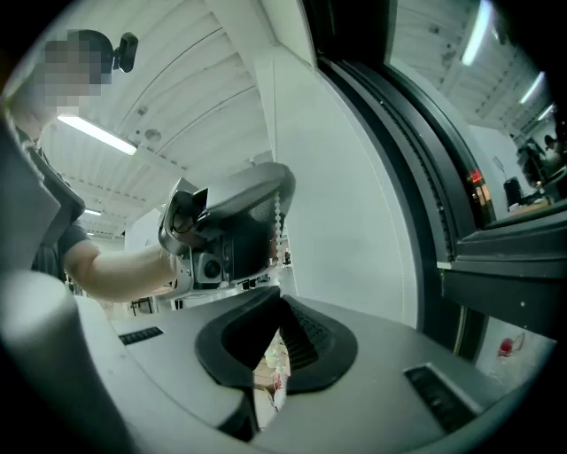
* **the surface at (302, 249) camera distance:** 27 cm
* **the surface at (309, 190) z distance from camera:** 28 cm
* **closer one (the surface at (362, 169), the surface at (199, 230)):** the surface at (199, 230)
* **the surface at (361, 246) → the surface at (199, 230) length:** 27 cm
* **measured depth of the surface at (220, 115):** 124 cm
